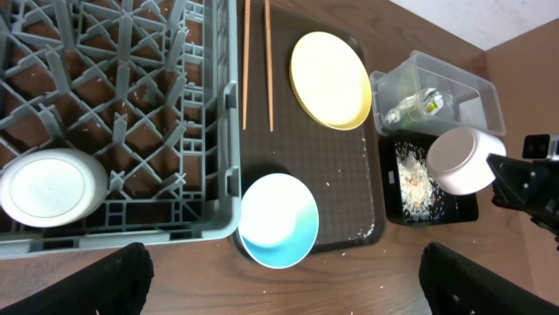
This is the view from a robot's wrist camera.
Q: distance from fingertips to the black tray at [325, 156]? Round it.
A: Around 40 cm.
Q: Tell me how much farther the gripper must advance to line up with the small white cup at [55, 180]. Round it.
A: Around 11 cm.
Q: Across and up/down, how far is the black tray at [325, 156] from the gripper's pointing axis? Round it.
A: Right 7 cm; down 14 cm.
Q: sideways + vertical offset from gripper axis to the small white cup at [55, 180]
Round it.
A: Left 17 cm; down 4 cm.
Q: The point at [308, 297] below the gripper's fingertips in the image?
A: Yes.
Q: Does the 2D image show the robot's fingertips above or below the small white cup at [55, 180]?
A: Below.
